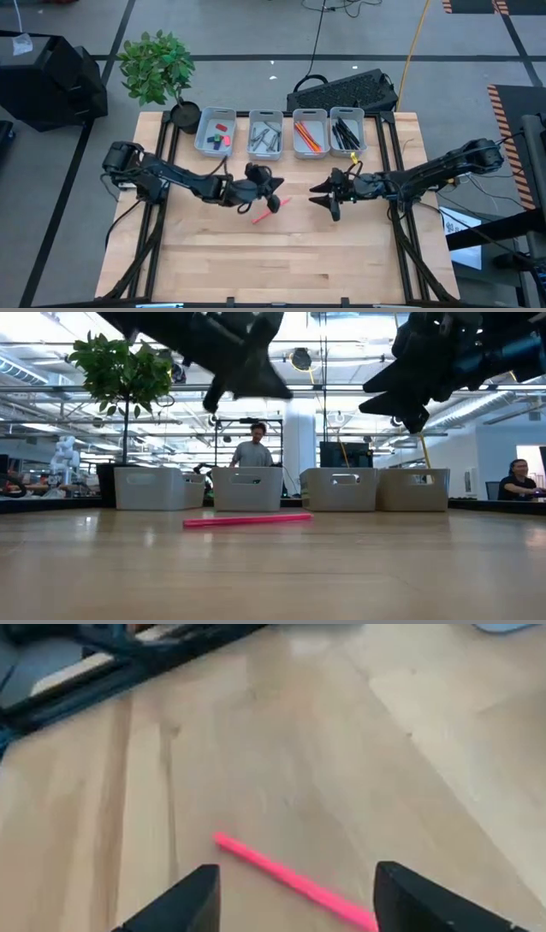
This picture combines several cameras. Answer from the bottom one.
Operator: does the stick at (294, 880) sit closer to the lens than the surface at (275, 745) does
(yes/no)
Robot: yes
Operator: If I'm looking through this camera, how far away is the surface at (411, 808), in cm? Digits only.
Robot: 31.5
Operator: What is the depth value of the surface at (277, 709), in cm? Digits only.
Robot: 45.9
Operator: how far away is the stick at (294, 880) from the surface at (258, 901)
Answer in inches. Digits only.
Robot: 1.0
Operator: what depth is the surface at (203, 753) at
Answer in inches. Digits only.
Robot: 17.5
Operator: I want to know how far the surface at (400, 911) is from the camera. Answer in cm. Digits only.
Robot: 9.1
